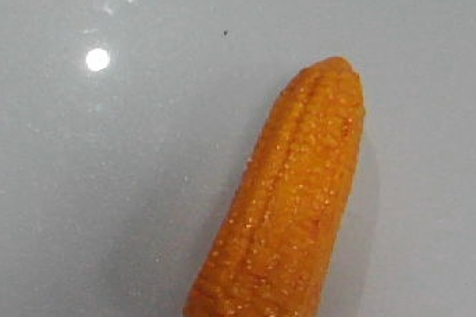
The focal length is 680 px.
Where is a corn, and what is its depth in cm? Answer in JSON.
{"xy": [252, 302], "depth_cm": 23.9}
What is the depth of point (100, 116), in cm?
31.5
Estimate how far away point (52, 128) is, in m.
0.315
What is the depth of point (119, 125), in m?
0.313
